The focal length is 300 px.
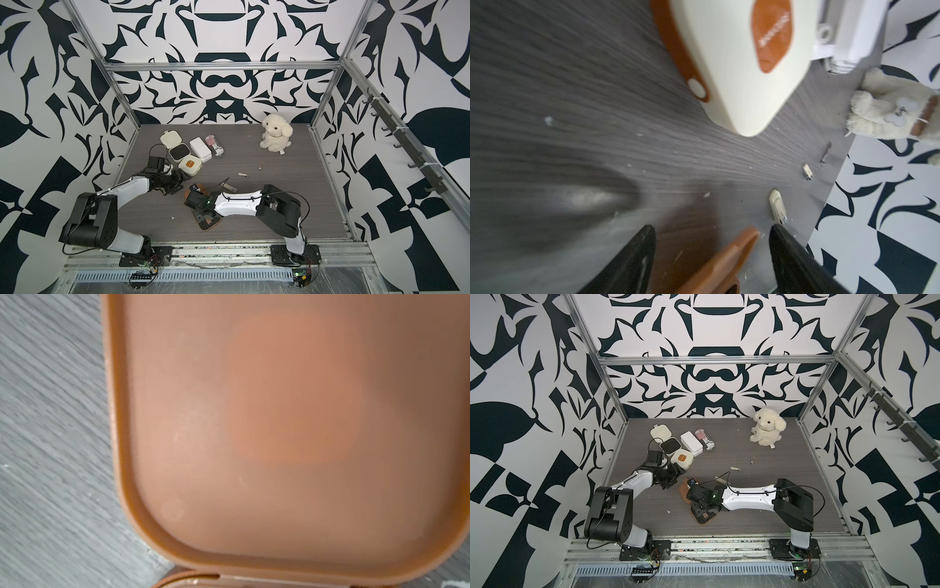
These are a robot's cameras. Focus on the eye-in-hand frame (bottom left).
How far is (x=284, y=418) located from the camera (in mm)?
90

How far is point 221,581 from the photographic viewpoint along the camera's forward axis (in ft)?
0.30

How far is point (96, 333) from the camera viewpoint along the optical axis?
0.402 feet

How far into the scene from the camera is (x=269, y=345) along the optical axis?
0.291 feet

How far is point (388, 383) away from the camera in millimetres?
88

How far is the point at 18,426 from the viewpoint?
12.9 centimetres

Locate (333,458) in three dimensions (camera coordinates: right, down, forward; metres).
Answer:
(0.030, 0.005, 0.089)

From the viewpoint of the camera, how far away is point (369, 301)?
87 mm

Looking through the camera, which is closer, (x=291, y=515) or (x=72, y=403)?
(x=291, y=515)

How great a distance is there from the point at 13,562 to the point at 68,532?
27 millimetres

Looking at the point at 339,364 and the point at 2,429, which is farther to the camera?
the point at 2,429

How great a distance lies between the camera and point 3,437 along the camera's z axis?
13.0 cm

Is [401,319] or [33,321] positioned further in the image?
[33,321]

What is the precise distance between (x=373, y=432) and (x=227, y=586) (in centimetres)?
6.3

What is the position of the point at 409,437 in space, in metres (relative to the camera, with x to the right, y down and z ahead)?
(0.055, -0.001, 0.088)

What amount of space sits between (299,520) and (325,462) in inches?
0.72

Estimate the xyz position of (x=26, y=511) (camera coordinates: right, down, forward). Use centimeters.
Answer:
(-8.2, 2.7, 12.7)

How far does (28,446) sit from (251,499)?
9.4 centimetres

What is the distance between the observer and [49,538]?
12.5 cm

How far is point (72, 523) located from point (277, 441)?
8.9cm

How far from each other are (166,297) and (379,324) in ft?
0.22
